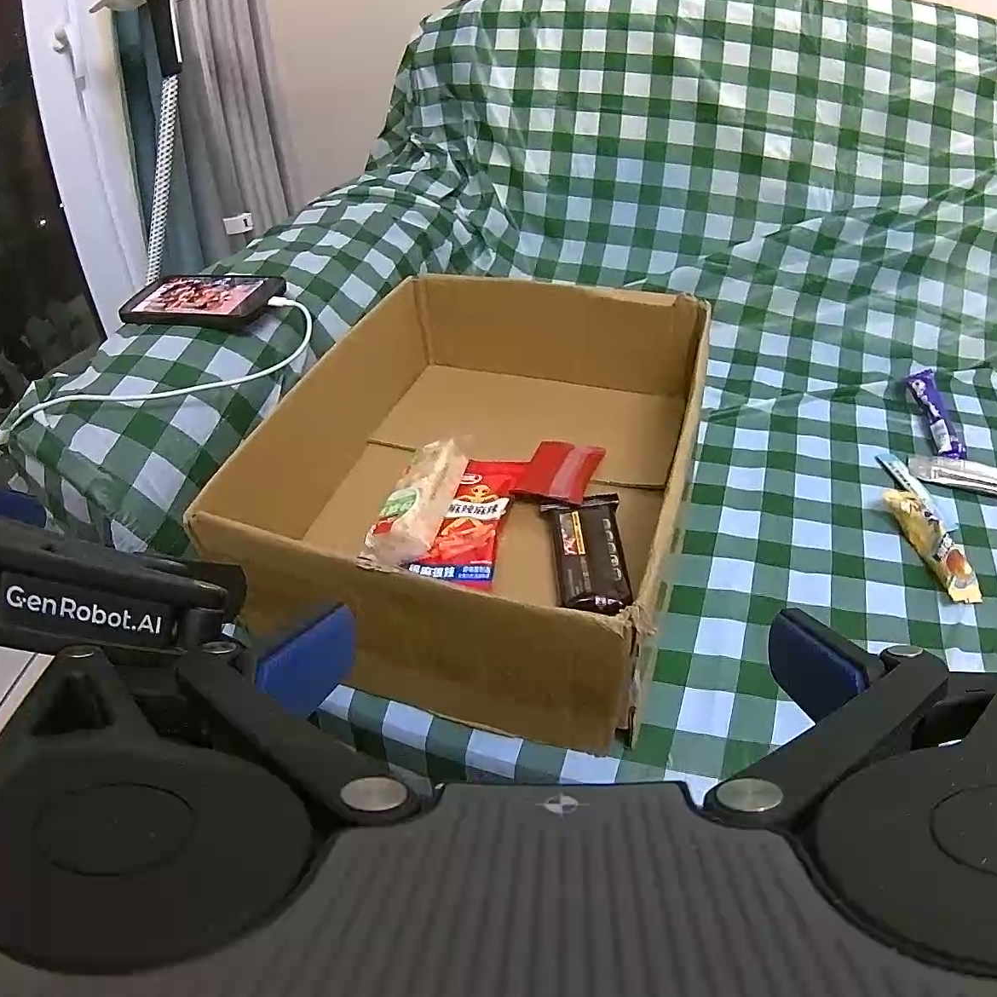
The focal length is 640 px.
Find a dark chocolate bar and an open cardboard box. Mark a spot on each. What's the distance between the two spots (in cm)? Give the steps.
Dark chocolate bar: pixel (591, 555), depth ≈ 41.3 cm
Open cardboard box: pixel (434, 640), depth ≈ 32.2 cm
Offset across the image ≈ 9.2 cm
Depth offset = 41.3 - 32.2 = 9.1 cm
Total distance = √(offset across the image² + depth offset²) = √(9.2² + 9.1²) = 12.9 cm
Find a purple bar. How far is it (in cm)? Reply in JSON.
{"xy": [934, 412], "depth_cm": 54.6}
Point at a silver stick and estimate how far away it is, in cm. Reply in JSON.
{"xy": [983, 480], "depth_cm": 49.4}
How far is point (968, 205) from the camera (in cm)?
60.3
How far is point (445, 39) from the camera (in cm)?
71.5
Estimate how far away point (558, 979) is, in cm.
3.5
